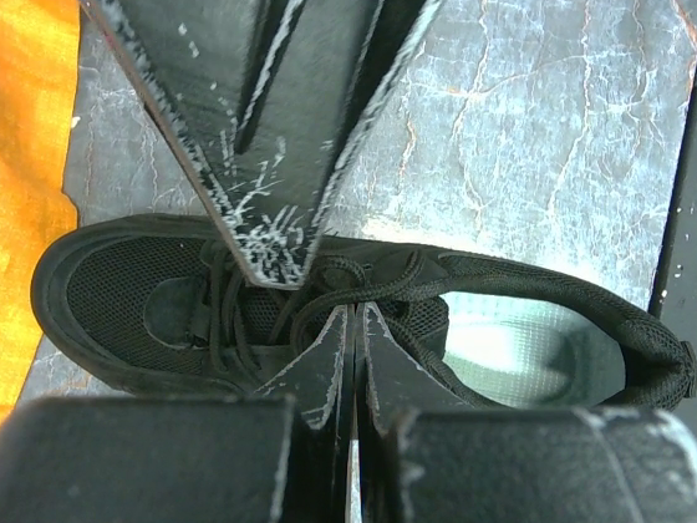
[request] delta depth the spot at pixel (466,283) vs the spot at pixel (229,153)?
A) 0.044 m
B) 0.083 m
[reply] B
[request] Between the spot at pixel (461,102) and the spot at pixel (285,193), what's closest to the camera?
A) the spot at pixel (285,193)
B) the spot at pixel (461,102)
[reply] A
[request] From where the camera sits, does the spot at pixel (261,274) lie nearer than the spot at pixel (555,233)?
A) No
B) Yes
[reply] B
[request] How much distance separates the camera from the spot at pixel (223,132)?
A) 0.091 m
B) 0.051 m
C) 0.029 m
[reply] A
